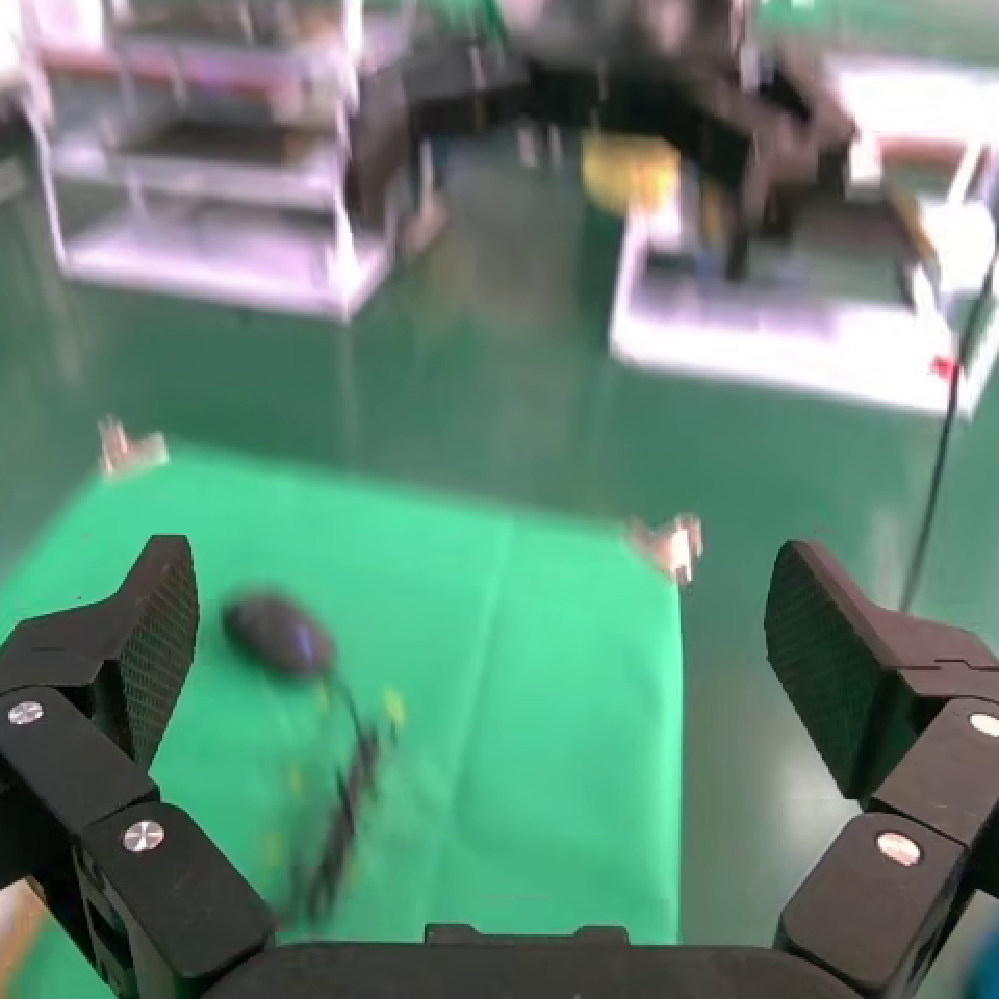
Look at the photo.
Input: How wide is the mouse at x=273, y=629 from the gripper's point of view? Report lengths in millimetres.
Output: My estimate is 53 mm.
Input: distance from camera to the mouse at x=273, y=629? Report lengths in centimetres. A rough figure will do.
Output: Its depth is about 68 cm.
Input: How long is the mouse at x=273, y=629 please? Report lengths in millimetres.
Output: Roughly 94 mm at its longest.
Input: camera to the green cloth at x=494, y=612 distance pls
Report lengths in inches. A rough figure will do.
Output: 29 in or so.
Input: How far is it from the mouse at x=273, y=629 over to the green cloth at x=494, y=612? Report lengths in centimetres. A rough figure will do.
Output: Just about 18 cm.
